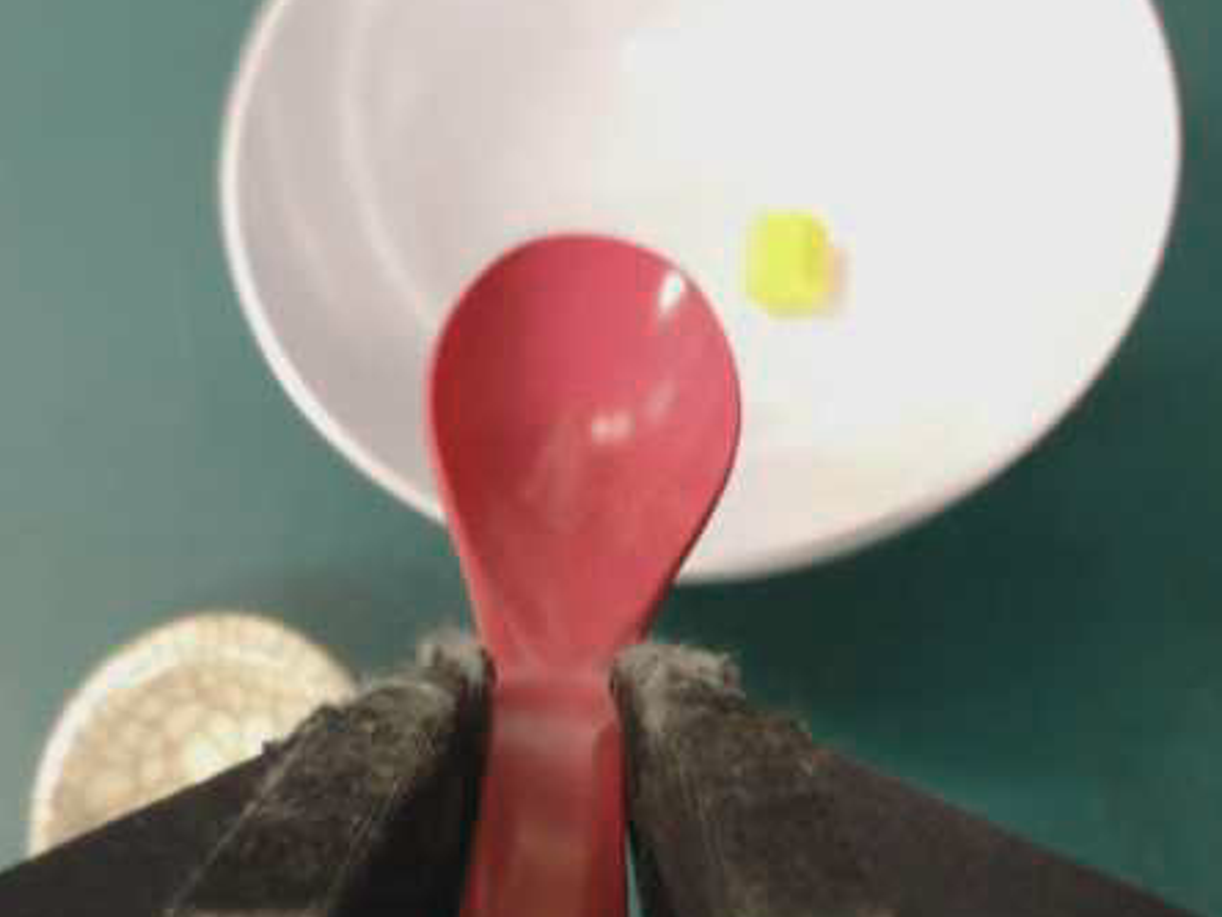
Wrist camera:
Camera-to-bowl range? In inches, please.
13.3 in
Estimate the block's real width, not how big it looks in the image. In inches, please.
0.7 in
